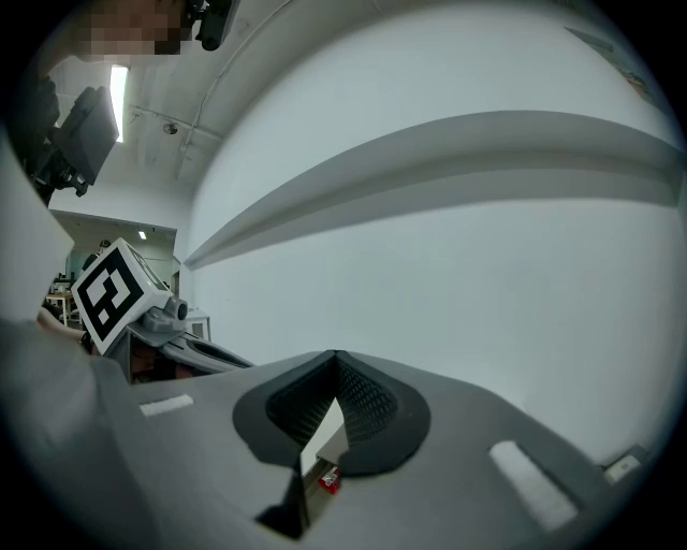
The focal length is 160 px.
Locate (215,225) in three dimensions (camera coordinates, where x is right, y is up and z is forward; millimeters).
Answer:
(-965, 361, 1046)

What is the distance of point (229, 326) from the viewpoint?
1132 mm

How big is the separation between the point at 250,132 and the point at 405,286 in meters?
1.498

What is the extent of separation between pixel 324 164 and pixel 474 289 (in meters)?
0.578

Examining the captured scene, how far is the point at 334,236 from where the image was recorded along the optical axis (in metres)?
0.610

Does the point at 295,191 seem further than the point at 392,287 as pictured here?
Yes

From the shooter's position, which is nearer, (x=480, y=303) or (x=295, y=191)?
(x=480, y=303)

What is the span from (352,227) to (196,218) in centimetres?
222.9

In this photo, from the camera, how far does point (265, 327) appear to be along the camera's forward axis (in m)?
0.824

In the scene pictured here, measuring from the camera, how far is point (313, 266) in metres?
0.655

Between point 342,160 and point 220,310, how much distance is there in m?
1.537

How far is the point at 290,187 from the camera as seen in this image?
23.31 inches

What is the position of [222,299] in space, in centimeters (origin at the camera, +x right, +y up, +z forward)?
(-103.6, -24.2, 123.9)

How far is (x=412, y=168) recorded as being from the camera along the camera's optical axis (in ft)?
1.505

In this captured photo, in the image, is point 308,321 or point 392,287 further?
point 308,321

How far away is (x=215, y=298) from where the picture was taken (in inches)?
54.23

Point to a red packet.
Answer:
(327,481)

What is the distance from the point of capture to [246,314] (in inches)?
37.76
